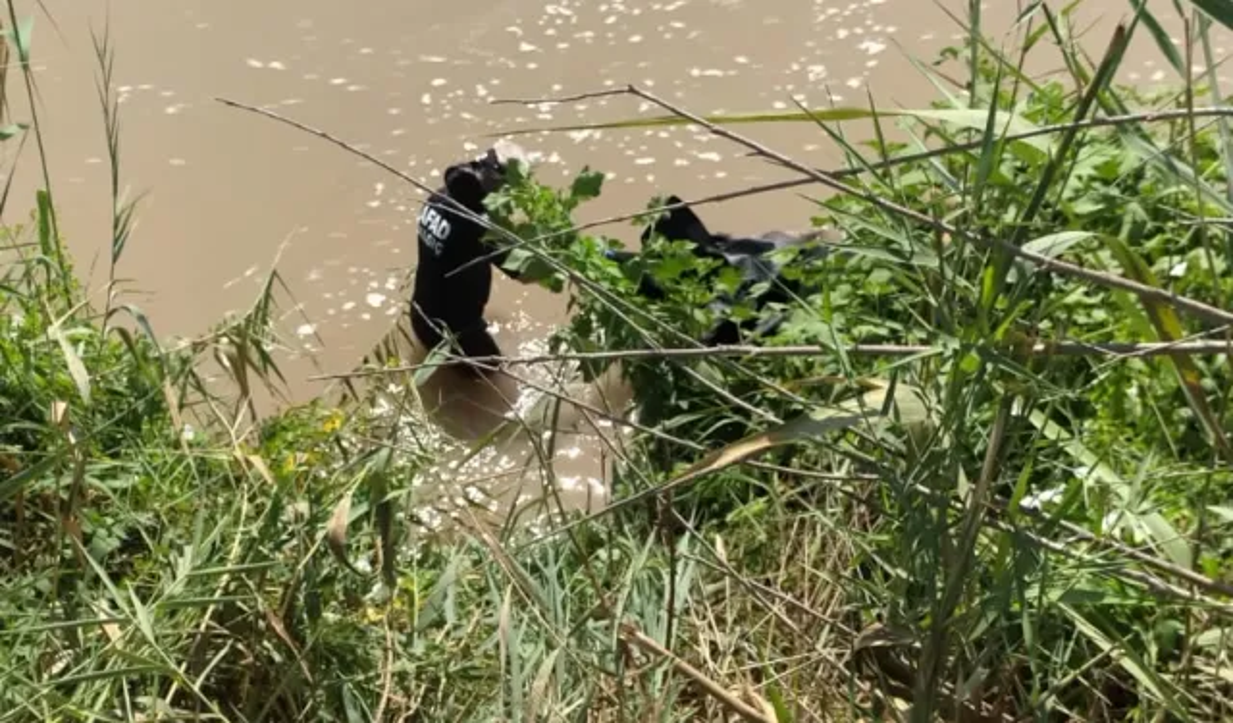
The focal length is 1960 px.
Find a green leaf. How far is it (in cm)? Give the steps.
Position in the image: (1174, 334)
Endpoints: (1120, 240), (1232, 459)
Size in the image = sqrt((1232 - 1120)^2 + (459 - 240)^2) = 246 px
True size: about 46.3 cm
Distance from the camera = focal length * true size / size in the image = 1960 * 46.3 / 246 = 368.9 cm
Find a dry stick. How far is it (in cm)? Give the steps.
Position in the image: (469, 214)
Endpoints: (214, 99), (773, 419)
Size in the image = sqrt((773 - 214)^2 + (419 - 99)^2) = 644 px
True size: about 126.9 cm
Distance from the camera = focal length * true size / size in the image = 1960 * 126.9 / 644 = 386.2 cm
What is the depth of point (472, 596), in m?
4.53
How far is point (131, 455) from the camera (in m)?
4.74
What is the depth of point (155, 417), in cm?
486.4
